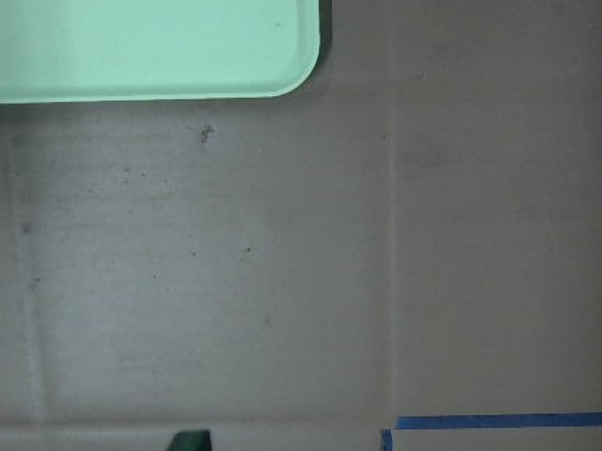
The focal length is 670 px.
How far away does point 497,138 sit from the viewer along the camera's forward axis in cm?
42.3

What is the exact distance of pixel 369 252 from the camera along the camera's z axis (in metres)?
0.45

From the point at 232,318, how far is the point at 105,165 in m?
0.13

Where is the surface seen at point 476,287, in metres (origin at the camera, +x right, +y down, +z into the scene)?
(0.119, 0.043, 0.446)

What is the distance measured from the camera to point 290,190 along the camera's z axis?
442 millimetres

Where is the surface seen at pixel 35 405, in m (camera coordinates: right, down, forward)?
(-0.186, 0.126, 0.490)

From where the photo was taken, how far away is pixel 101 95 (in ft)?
1.43

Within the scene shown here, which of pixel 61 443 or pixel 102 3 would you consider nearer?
pixel 102 3

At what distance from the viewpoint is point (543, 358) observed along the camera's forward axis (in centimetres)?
45.3

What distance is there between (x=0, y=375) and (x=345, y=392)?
9.46 inches

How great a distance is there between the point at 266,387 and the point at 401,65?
23.9 centimetres

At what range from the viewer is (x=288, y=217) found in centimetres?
44.6

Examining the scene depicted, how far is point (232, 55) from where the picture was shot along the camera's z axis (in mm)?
426

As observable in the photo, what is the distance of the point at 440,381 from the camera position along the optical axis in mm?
463

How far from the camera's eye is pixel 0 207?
0.46 metres

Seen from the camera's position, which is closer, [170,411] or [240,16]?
[240,16]

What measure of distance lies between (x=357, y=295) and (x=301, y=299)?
0.126 ft

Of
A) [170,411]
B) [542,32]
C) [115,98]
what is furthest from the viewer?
[170,411]

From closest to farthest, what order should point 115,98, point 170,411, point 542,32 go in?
point 542,32, point 115,98, point 170,411

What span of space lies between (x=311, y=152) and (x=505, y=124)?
0.13 metres

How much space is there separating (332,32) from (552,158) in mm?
164

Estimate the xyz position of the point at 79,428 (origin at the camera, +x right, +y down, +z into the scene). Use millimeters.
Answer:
(-155, 144, 492)

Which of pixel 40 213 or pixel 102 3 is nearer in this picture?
pixel 102 3
